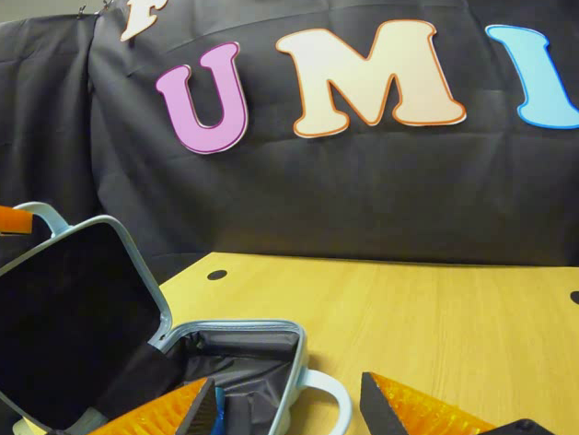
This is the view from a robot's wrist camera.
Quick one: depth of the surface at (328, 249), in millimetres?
Close to 750mm.
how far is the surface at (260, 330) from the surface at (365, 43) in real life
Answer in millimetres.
I'd say 686mm.
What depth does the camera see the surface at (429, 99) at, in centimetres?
Roughly 53.0cm from the viewpoint.
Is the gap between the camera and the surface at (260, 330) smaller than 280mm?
no
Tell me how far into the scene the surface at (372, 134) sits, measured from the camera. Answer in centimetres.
Maybe 60.1cm.
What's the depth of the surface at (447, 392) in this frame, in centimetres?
I'd estimate 29.2cm.
